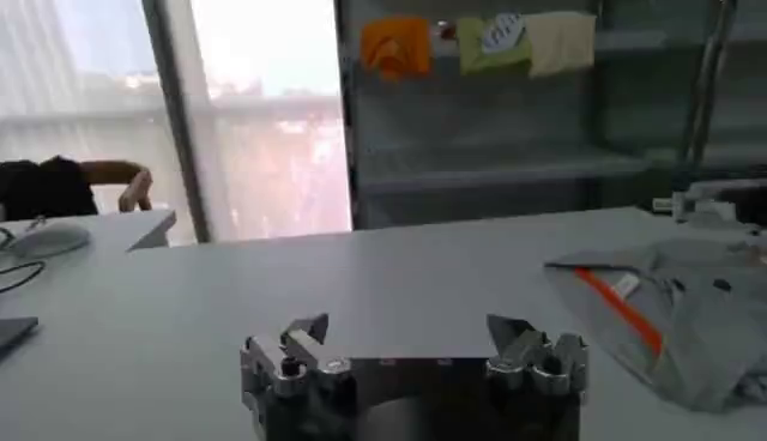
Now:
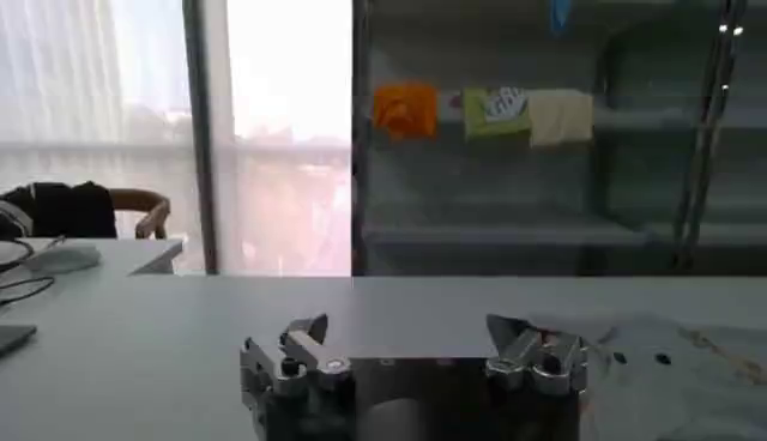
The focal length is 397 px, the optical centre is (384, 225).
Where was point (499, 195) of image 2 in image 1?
[494, 134]
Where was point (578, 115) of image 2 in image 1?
[579, 39]
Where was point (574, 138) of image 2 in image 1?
[575, 65]
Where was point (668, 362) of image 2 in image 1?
[728, 288]
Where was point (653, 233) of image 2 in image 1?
[655, 159]
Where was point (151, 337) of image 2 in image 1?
[168, 316]
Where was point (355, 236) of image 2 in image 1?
[353, 188]
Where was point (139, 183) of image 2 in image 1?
[109, 154]
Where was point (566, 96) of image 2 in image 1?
[566, 19]
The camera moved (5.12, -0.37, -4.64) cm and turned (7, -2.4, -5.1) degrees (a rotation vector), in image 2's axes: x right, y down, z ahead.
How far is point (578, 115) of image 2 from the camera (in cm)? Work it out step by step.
Same point in image 1: (579, 39)
Lens distortion: small
Corrected for the turn = (579, 39) rotated by (-7, 2.4, 5.1) degrees = (604, 110)
Disparity in x = 604 - 578 = 26 px
Pixels from centre = 604 - 384 = 220 px
Depth = (focal length * move right - pixels from centre * move ahead) / disparity = (397 * 5.12 - 220 * (-4.64)) / 26 = (2032.64 - (-1020.8)) / 26 = 3053.44 / 26 = 117.4 cm
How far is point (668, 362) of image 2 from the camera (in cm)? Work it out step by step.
Same point in image 1: (728, 288)
Lens distortion: small
Corrected for the turn = (728, 288) rotated by (-7, 2.4, 5.1) degrees = (761, 376)
Disparity in x = 761 - 668 = 93 px
Pixels from centre = 761 - 384 = 377 px
Depth = (focal length * move right - pixels from centre * move ahead) / disparity = (397 * 5.12 - 377 * (-4.64)) / 93 = (2032.64 - (-1749.28)) / 93 = 3781.92 / 93 = 40.7 cm
